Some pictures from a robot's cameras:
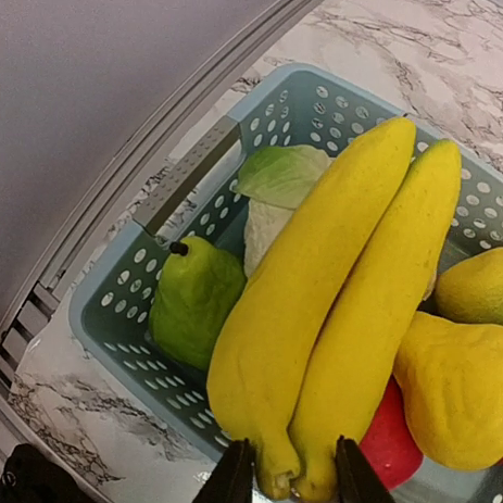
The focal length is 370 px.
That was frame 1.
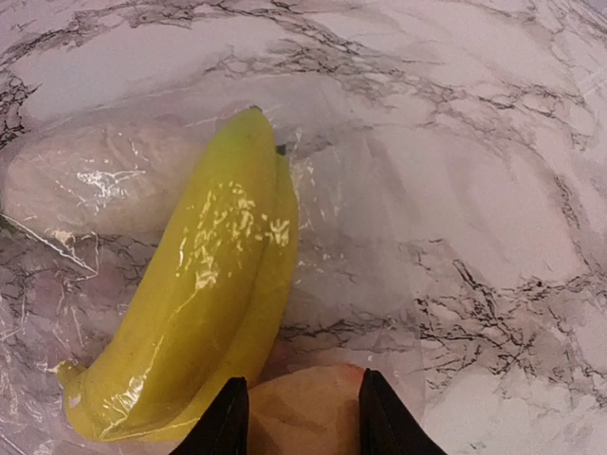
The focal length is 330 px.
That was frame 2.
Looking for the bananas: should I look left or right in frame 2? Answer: Left.
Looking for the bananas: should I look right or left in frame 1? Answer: Right.
